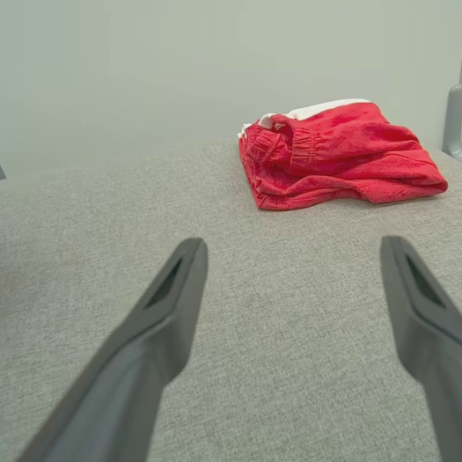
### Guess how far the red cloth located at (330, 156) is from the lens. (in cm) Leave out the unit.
34.7

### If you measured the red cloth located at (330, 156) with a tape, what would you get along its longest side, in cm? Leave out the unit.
15.5

